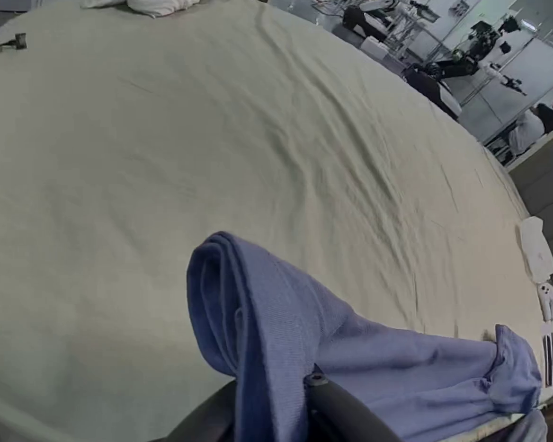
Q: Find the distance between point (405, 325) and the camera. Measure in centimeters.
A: I'd say 28.4 cm.
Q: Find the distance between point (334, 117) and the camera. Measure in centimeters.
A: I'd say 45.4 cm.
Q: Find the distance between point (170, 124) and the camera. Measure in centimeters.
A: I'd say 29.4 cm.
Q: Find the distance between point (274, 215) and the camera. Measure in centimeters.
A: I'd say 28.7 cm.
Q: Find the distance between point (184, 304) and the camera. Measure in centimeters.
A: I'd say 20.3 cm.
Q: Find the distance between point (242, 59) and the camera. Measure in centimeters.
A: I'd say 44.4 cm.
